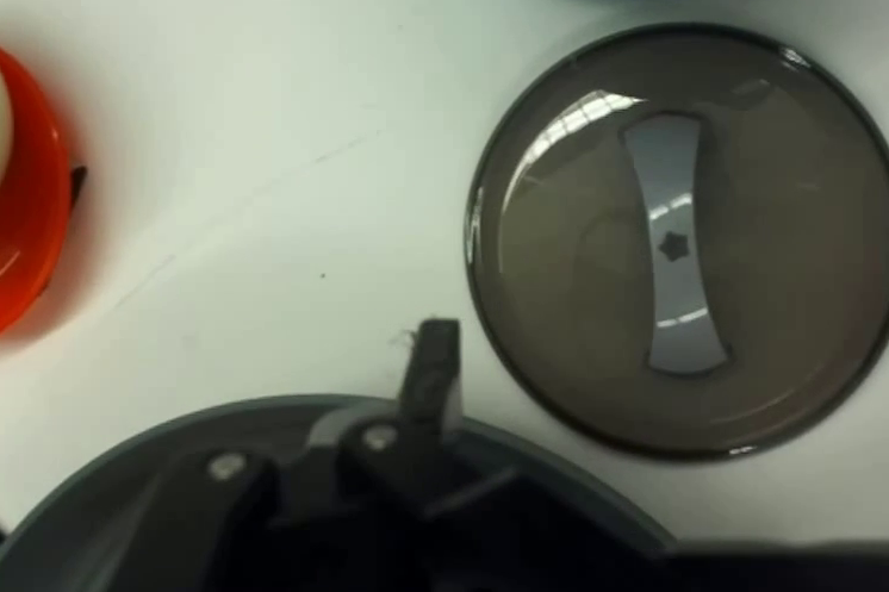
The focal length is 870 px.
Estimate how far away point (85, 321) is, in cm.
26.1
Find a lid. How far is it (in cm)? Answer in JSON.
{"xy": [687, 224], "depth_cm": 21.5}
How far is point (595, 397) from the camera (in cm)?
22.8
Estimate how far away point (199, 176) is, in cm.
25.3
